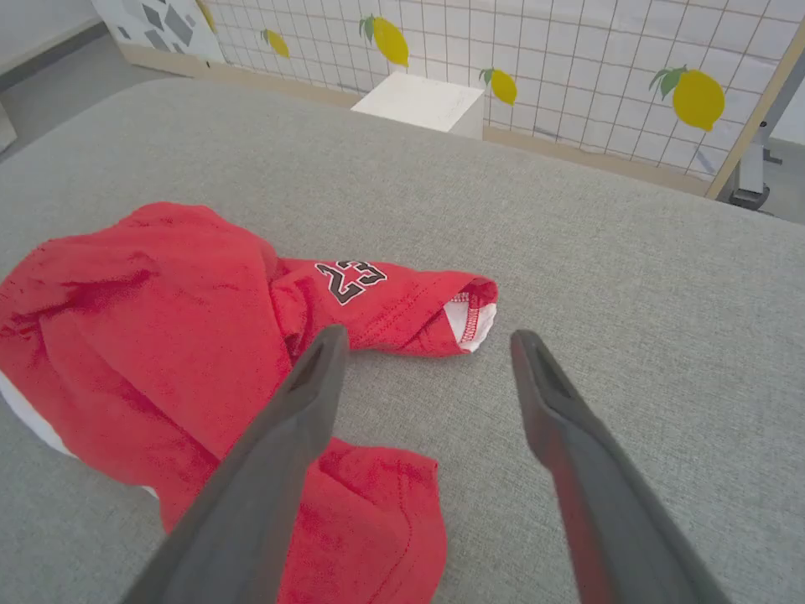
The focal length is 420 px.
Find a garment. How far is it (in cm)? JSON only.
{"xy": [151, 320], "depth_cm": 20.7}
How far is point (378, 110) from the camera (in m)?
0.831
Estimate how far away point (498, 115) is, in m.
0.867
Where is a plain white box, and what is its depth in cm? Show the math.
Position in the image: (438, 106)
Endpoints: (370, 91), (482, 115)
Span in the image = √((482 − 370)² + (115 − 91)²) = 115 px
Real span ≈ 24.3 cm
Distance from the camera = focal length × real span / span in the image = 420 × 24.3 / 115 = 88.7 cm
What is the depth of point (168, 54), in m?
1.297
